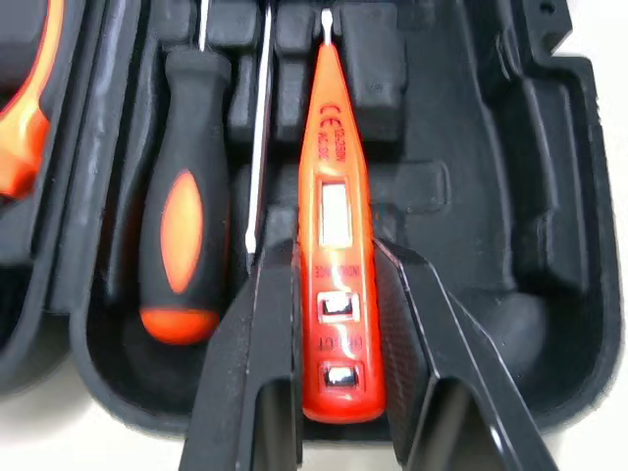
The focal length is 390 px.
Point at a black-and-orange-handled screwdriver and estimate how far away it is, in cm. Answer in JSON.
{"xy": [183, 235], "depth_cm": 10.9}
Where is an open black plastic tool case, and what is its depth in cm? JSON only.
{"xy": [509, 197], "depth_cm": 12.9}
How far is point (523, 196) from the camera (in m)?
0.123
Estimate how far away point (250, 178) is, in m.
0.125
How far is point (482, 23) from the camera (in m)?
0.140
